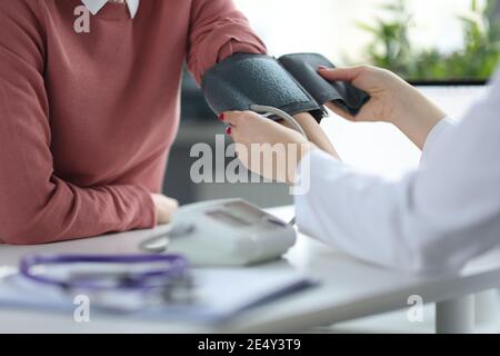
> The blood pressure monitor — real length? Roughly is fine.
Around 0.2 meters.
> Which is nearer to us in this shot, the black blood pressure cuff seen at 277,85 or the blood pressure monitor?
The blood pressure monitor.
